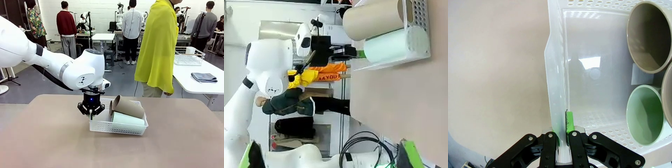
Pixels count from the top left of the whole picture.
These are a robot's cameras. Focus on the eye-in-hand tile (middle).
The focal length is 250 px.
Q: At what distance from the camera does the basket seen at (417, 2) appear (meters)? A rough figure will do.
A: 0.51 meters
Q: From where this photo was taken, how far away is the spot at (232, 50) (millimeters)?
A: 4235 millimeters
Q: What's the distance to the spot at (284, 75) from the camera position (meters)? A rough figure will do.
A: 0.69 meters
